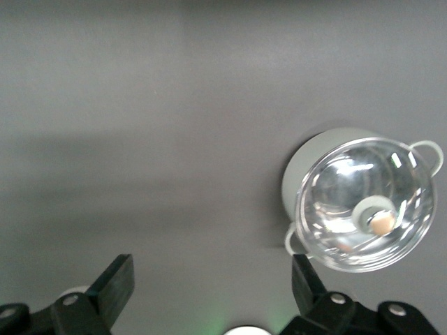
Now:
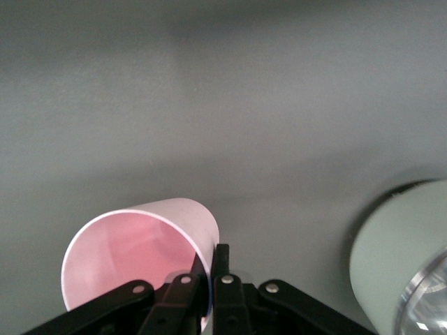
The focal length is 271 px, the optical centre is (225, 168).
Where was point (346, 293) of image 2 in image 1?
[278, 210]
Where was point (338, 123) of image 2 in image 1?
[283, 83]
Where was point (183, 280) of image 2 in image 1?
on the gripper
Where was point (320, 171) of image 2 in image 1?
[268, 115]
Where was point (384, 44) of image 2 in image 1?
[316, 34]
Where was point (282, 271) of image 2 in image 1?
[235, 187]
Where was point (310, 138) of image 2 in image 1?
[263, 91]
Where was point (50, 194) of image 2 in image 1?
[79, 106]
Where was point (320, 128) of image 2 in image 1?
[270, 85]
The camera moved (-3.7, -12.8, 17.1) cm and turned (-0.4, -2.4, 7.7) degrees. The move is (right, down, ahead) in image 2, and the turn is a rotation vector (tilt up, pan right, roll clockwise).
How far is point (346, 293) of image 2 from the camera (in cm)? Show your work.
Match in image 1: (278, 210)
Lens distortion: small
Without the rotation = (278, 210) rotated by (0.4, 2.4, -7.7) degrees = (295, 200)
Shift in y = 200 − 293 = -93 px
Pixels from centre = 200 − 168 = 32 px
Depth = (focal length × move down − pixels from centre × move ahead) ÷ shift = (271 × (-12.8) − 32 × 17.1) ÷ (-93) = (-3468.8 − 547.2) ÷ (-93) = -4016 ÷ (-93) = 43.2 cm
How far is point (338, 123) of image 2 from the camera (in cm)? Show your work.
Match in image 1: (283, 83)
Lens distortion: small
Without the rotation = (283, 83) rotated by (0.4, 2.4, -7.7) degrees = (283, 72)
Shift in x = 283 − 338 = -55 px
Pixels from centre = 283 − 225 = 58 px
Depth = (focal length × move right − pixels from centre × move ahead) ÷ shift = (271 × (-3.7) − 58 × 17.1) ÷ (-55) = (-1002.7 − 991.8) ÷ (-55) = -1994.5 ÷ (-55) = 36.3 cm
